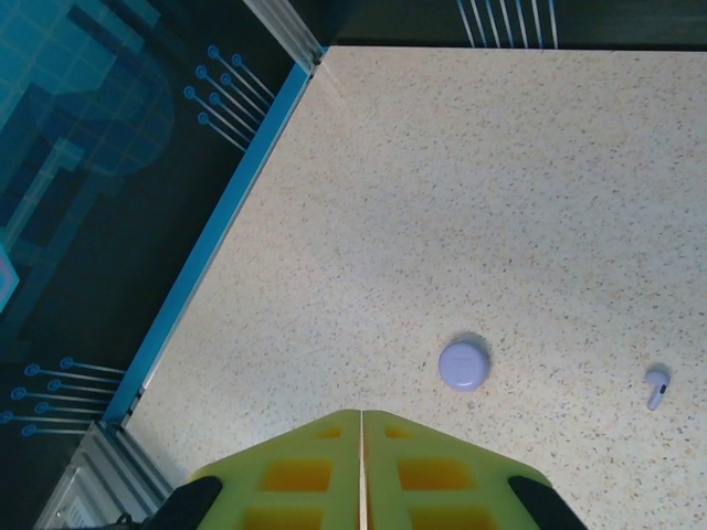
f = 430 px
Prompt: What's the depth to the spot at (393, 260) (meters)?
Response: Its depth is about 0.525 m.

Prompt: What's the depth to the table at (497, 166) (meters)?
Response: Its depth is about 0.500 m.

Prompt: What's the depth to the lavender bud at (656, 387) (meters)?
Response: Its depth is about 0.348 m.

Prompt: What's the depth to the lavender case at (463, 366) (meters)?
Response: Its depth is about 0.422 m.

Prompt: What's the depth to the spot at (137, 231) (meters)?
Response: Its depth is about 0.663 m.

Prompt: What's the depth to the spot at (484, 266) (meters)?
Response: Its depth is about 0.467 m.

